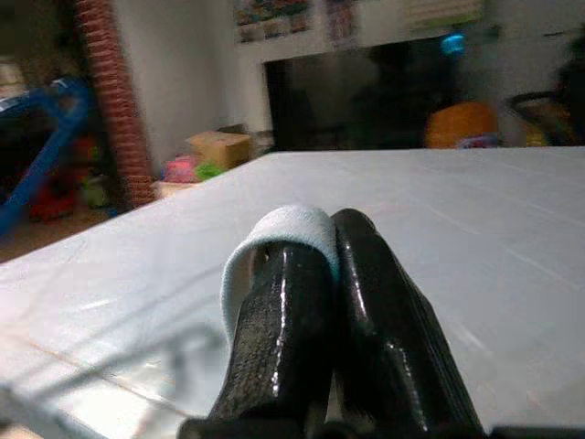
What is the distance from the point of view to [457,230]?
383 millimetres

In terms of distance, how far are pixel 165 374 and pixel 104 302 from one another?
13.1 centimetres

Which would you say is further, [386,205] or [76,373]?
[386,205]

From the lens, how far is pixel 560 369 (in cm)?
20.6

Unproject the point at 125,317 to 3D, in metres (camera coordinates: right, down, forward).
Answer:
(-0.136, 0.084, 0.302)

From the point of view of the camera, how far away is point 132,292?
1.118 ft

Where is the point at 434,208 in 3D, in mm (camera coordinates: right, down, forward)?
(171, -8, 447)

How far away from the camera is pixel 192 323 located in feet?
0.929

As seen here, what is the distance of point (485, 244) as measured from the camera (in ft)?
1.147

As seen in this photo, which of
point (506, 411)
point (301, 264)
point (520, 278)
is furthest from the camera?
point (520, 278)

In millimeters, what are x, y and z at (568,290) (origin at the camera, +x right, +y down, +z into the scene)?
(202, 56, 272)

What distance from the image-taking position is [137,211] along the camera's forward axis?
0.590 metres

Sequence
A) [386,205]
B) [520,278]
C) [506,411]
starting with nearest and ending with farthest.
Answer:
[506,411] < [520,278] < [386,205]

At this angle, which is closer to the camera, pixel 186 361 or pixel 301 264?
pixel 301 264

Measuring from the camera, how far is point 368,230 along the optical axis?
81 mm

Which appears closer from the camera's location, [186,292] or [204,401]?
[204,401]

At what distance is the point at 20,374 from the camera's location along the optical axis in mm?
253

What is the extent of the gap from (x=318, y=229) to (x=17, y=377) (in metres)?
0.279

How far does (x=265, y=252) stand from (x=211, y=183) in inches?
25.55

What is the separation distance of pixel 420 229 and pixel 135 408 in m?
0.307

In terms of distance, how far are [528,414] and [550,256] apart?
181mm

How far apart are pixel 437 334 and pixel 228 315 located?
41mm

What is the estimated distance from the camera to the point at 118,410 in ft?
0.702
